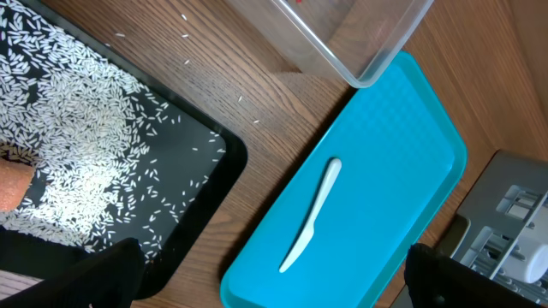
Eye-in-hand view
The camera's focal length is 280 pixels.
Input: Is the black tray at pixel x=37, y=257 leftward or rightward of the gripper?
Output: left
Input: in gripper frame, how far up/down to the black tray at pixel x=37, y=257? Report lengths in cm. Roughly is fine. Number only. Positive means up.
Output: -11
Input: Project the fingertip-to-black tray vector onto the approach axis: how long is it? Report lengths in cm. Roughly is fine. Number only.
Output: 10
